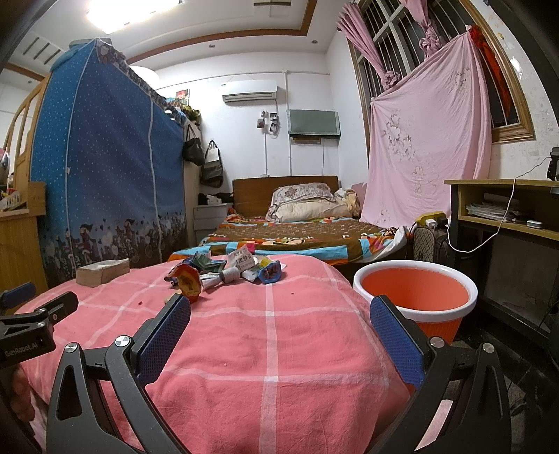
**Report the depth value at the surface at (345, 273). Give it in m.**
Looks like 0.886 m.

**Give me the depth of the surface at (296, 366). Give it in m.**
About 0.152 m from the camera.

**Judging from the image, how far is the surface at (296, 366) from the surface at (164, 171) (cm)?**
Best guess: 175.0 cm.

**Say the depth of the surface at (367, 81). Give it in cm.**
173.3 cm.

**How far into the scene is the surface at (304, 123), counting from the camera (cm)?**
About 267.2 cm.

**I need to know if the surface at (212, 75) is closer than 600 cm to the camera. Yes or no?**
yes

